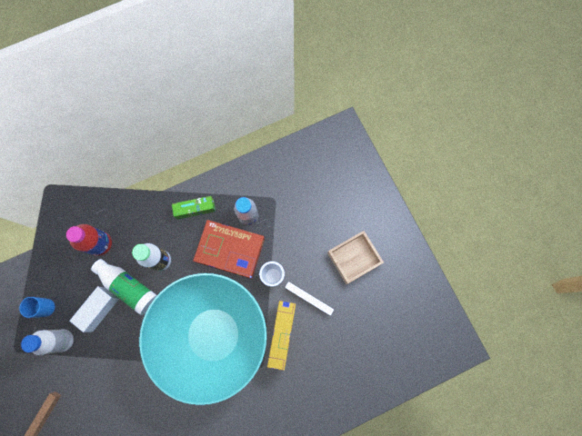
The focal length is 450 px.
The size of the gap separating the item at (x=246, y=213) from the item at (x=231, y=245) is 16 millimetres.
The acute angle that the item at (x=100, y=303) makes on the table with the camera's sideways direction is 54°.
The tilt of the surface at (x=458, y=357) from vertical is 90°.
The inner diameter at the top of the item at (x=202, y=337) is 229 millimetres.
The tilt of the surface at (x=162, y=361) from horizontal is 60°.
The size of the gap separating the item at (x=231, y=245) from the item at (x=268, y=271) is 17 millimetres.
